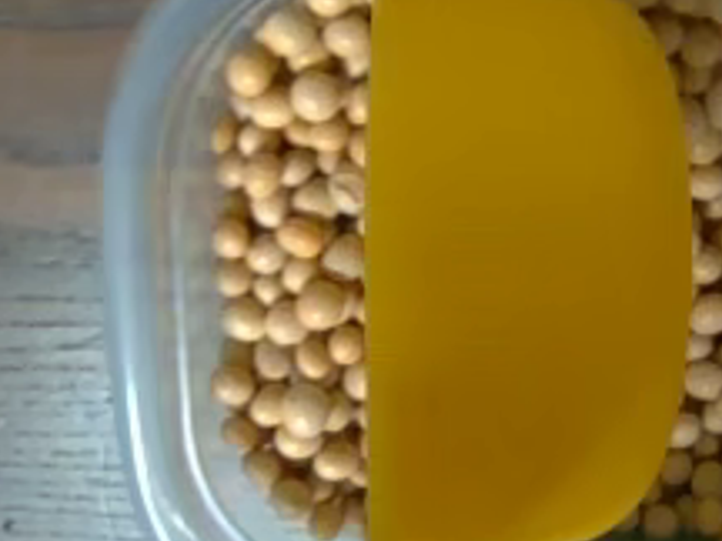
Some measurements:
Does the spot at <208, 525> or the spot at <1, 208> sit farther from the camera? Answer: The spot at <1, 208>
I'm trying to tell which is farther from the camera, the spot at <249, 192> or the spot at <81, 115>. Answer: The spot at <81, 115>
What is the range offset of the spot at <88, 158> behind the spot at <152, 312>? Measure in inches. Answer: Around 2.5 in
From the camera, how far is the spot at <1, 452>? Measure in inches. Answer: Around 9.4 in
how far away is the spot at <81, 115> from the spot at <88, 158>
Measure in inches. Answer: Around 0.3 in
